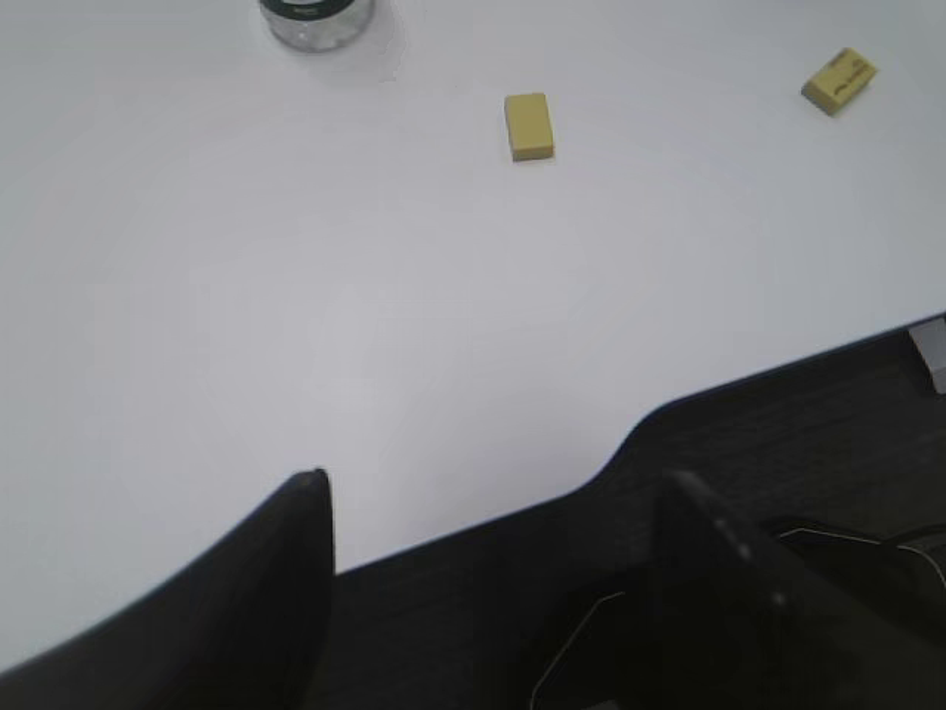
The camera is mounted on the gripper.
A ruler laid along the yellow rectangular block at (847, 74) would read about 3.3 cm.
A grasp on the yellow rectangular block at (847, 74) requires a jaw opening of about 2.1 cm.
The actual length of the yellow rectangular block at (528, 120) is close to 3.4 cm.
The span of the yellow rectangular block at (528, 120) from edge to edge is 2.1 cm.
